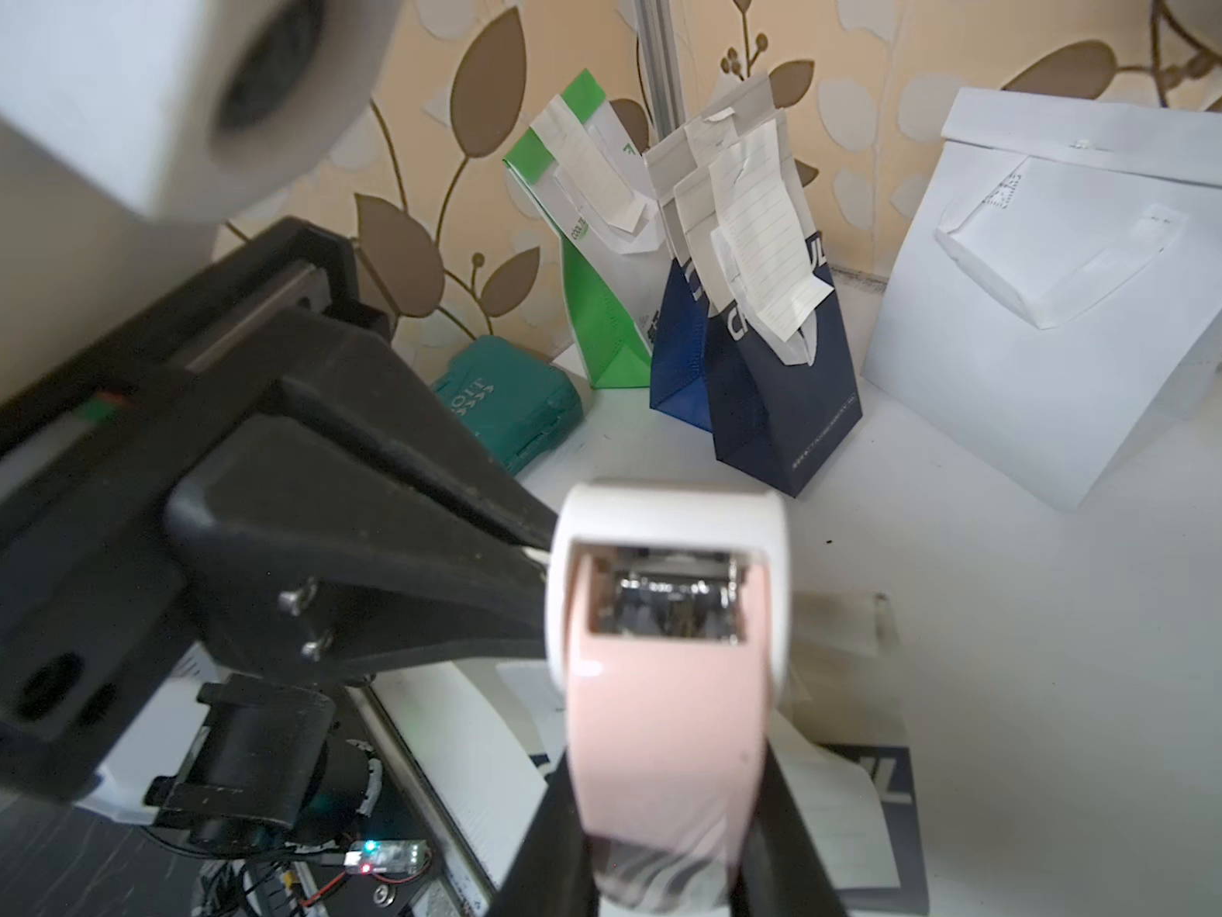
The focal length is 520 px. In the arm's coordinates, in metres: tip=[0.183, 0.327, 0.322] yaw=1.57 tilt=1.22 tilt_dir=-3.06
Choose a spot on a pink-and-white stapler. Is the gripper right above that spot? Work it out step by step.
Pink-and-white stapler: at (667, 644)
Spot straight below the gripper: (657, 752)
Gap right in the picture ≈ 0.010 m
Gap up in the picture ≈ 0.001 m
Picture right, in the arm's axes = (cos(yaw), sin(yaw)) = (cos(1.57), sin(1.57)) = (0.001, 1.000)
Picture up, in the arm's axes = (-sin(yaw), cos(yaw)) = (-1.000, 0.001)
Move = gap right × picture right + gap up × picture up = 0.010 × (0.001, 1.000) + 0.001 × (-1.000, 0.001) = (-0.001, 0.010) m
Goal = tip + move = (0.183, 0.327) + (-0.001, 0.010) = (0.182, 0.337) m
Length of the move = √((-0.001)² + 0.010²) = 0.010 m
Lined up (within 0.02 m)? 0.010 < 0.02, so yes
